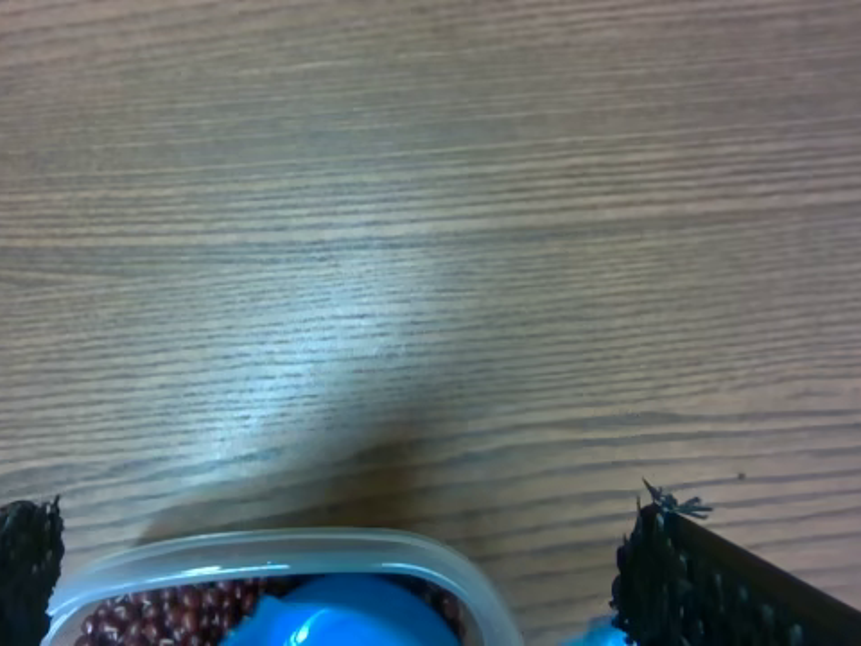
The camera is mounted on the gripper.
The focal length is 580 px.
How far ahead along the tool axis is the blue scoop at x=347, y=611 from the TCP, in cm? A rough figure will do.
4 centimeters
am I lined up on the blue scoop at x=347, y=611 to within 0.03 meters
no
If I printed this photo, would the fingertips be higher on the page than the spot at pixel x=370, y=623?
yes
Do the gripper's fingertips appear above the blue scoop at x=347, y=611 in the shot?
yes
